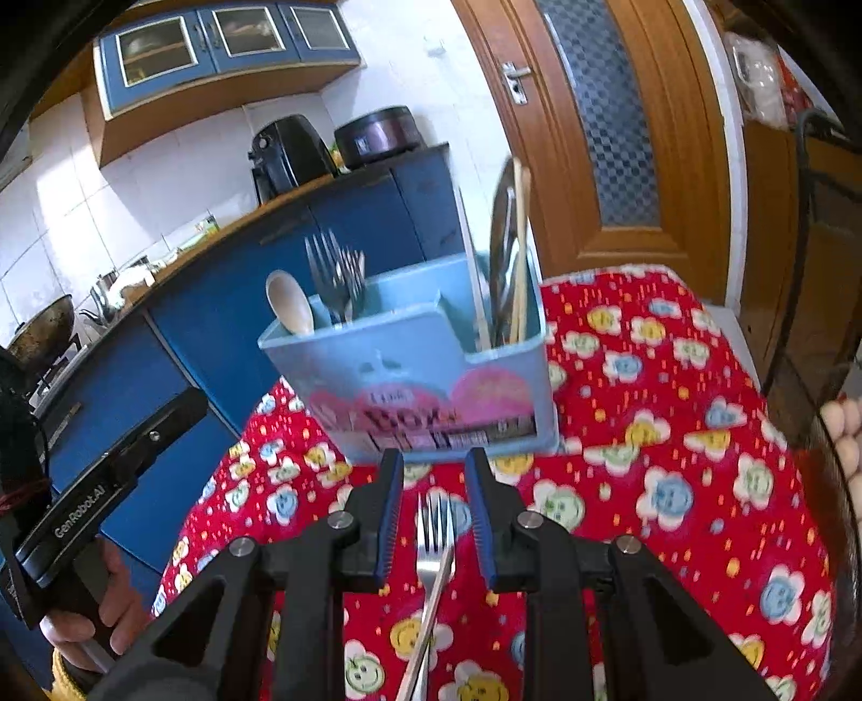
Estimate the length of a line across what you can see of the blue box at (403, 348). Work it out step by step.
Actual size ≈ 14.1 cm
Edge pixels: (394, 271), (417, 461)
Size in the image = √((417 - 394)² + (461 - 271)²) = 191 px
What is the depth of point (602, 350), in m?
0.29
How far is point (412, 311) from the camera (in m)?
0.17
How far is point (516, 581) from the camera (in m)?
0.07
